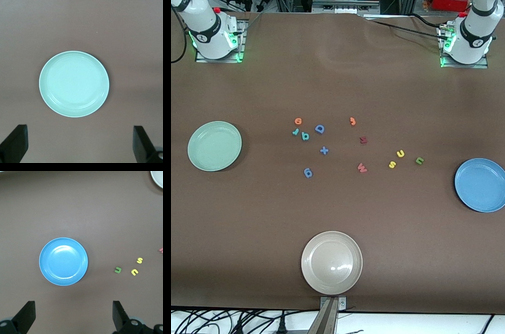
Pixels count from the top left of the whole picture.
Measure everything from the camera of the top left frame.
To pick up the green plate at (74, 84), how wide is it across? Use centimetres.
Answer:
Looks like 20.0 centimetres.
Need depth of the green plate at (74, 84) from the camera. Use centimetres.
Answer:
Depth: 53.0 centimetres.
